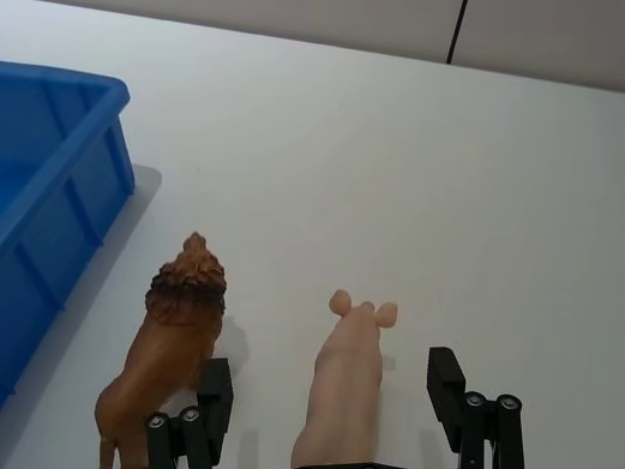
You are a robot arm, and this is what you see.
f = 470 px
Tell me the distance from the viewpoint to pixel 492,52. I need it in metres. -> 0.450 metres
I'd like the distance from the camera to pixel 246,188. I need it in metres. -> 0.328 metres
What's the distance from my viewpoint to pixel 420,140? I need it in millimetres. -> 375 millimetres
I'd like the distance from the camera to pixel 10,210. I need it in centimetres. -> 20.4 centimetres
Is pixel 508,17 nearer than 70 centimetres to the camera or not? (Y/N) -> Y
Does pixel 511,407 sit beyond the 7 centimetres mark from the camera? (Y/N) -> Y
